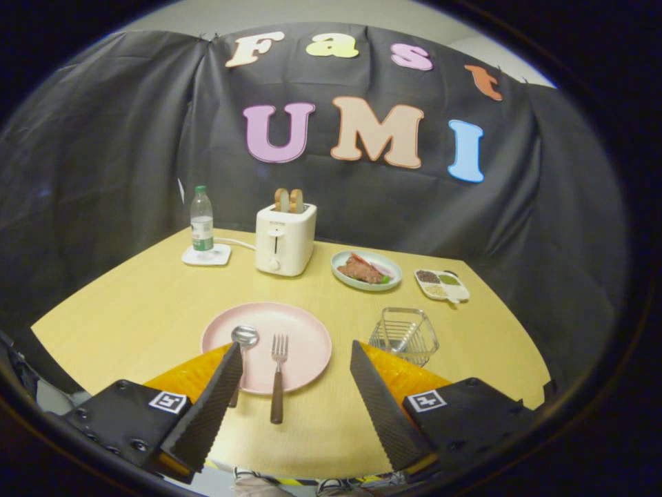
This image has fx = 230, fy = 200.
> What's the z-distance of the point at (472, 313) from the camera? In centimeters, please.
approx. 48.7 cm
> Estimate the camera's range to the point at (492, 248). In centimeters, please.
approx. 83.5 cm
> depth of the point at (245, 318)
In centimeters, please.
approx. 35.4 cm
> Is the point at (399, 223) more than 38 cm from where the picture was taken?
yes
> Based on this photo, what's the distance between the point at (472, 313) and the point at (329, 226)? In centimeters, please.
approx. 60.2 cm
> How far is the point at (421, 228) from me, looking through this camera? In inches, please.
approx. 33.0 in
